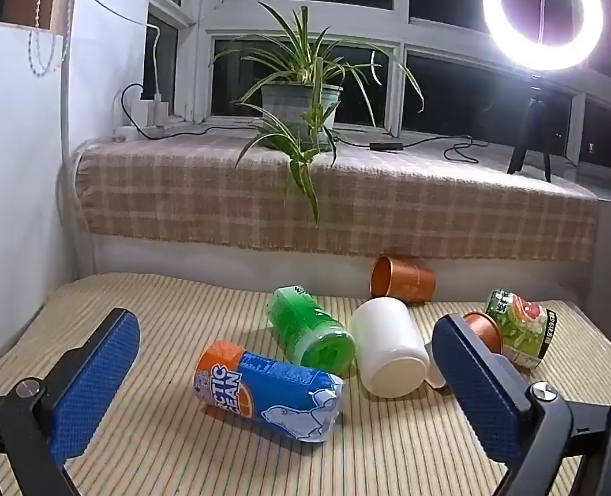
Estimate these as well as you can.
> How far is the white cup at x=388, y=348 from where the picture was taken? Use a full sentence.
The z-distance from the camera to the white cup at x=388, y=348 is 0.326m.
> Estimate the distance from the camera to the plaid ledge at x=339, y=201. Use a full sentence.
The camera sees the plaid ledge at x=339, y=201 at a depth of 0.503m.
> Is the green printed cup at x=521, y=325 more distant from the camera than 0.3m? Write 1 for yes and 0 for no.
1
> closer one? the green container at x=310, y=325 / the striped mat at x=166, y=472
Use a full sentence.
In the depth comparison of the green container at x=310, y=325 and the striped mat at x=166, y=472, the closer one is the striped mat.
> How far off is the striped mat at x=166, y=472 from the green printed cup at x=521, y=325? Use a full sentence.
The green printed cup at x=521, y=325 and the striped mat at x=166, y=472 sit about 0.399m from each other.
> Distance between point x=251, y=219 and the plaid ledge at x=339, y=201 please
Use a full sentence.
The actual distance between point x=251, y=219 and the plaid ledge at x=339, y=201 is close to 0.129m.
> Give the 3D distance separating the green container at x=310, y=325 and the white cup at x=388, y=348. Use a full sentence.
The distance separating the green container at x=310, y=325 and the white cup at x=388, y=348 is roughly 0.083m.
> Looking at this photo, is point x=478, y=184 farther from the camera than point x=577, y=159? Write 1 for yes and 0 for no.
0
